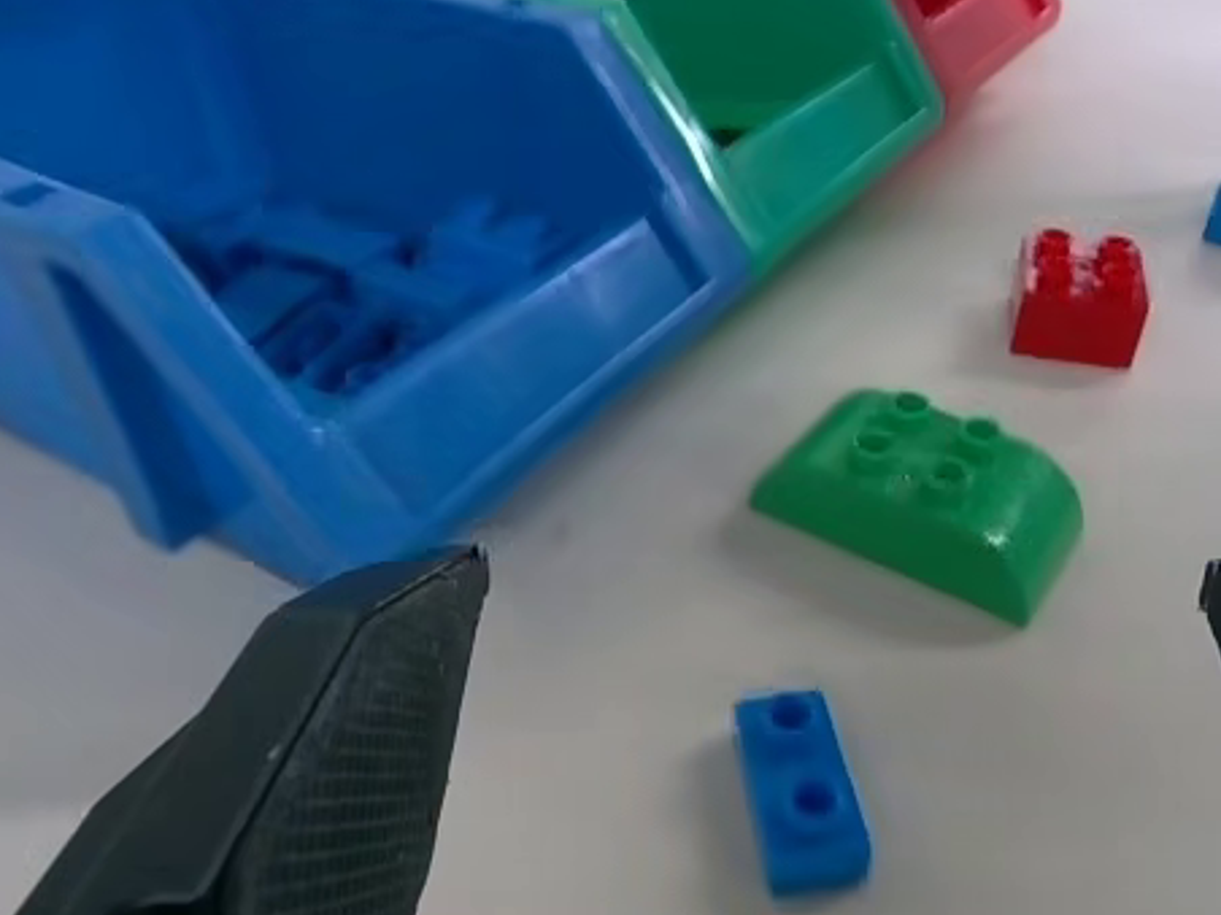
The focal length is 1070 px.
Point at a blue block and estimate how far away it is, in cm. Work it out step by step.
Location: (806, 808)
Edges: (780, 695), (826, 892)
Apparent size = √((826 − 780)² + (892 − 695)²) = 202 px
Actual size ≈ 3.3 cm
Depth = focal length × actual size / apparent size = 1070 × 3.3 / 202 = 17.5 cm
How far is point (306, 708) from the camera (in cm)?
6.6
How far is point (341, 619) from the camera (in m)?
0.07
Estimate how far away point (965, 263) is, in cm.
32.6
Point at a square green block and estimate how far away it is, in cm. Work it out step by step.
Location: (949, 503)
Edges: (807, 437), (1072, 552)
Apparent size = √((1072 − 807)² + (552 − 437)²) = 289 px
Actual size ≈ 6.1 cm
Depth = focal length × actual size / apparent size = 1070 × 6.1 / 289 = 22.6 cm
